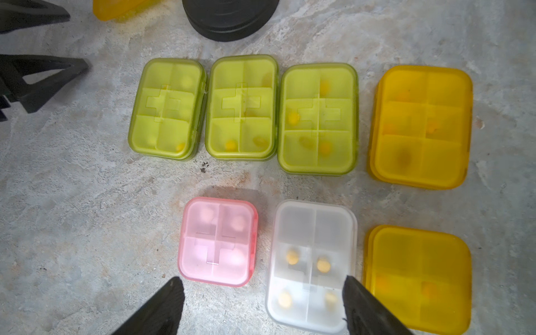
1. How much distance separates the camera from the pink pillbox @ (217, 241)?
about 17 centimetres
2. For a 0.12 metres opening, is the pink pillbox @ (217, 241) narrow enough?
yes
